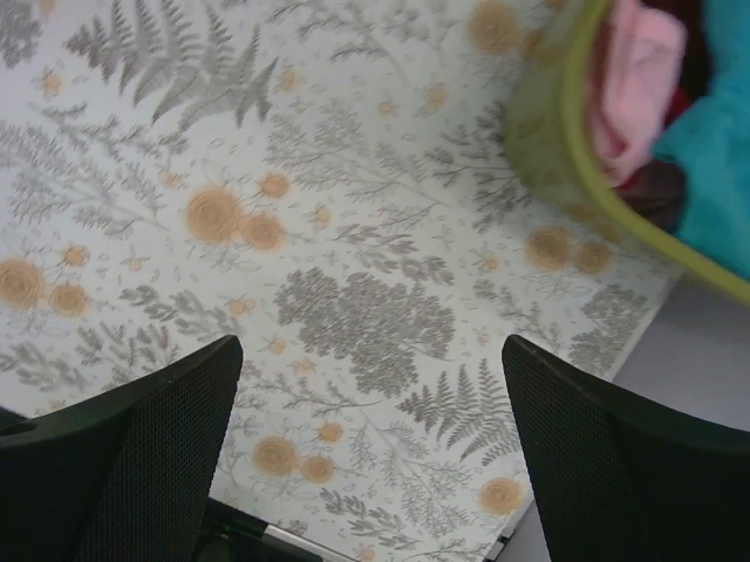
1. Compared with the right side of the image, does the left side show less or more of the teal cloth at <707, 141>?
less
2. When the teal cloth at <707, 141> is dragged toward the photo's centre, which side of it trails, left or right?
right
